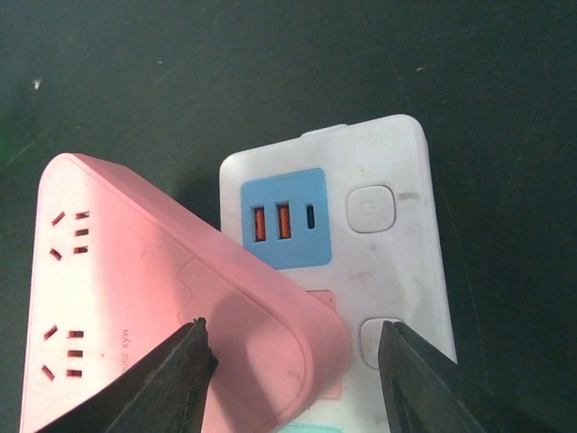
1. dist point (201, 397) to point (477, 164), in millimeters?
~118 mm
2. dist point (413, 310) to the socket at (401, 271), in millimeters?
~12 mm
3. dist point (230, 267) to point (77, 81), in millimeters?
~219 mm
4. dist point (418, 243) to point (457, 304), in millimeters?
~36 mm
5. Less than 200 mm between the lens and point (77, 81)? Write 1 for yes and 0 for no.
0
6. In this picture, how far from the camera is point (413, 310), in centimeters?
~10.3 cm
